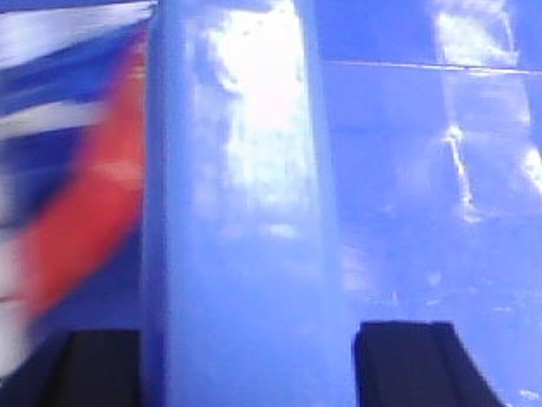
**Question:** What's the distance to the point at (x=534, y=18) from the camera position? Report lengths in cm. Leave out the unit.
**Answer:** 30.8

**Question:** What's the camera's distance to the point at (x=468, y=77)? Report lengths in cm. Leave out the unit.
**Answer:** 32.7

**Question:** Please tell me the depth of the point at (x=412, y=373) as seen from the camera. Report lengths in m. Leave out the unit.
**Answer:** 0.096

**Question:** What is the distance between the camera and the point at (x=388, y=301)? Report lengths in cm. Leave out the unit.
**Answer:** 29.4

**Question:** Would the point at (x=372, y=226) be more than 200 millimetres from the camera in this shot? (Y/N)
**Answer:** Y

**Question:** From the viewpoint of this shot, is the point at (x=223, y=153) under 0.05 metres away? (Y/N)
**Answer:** N

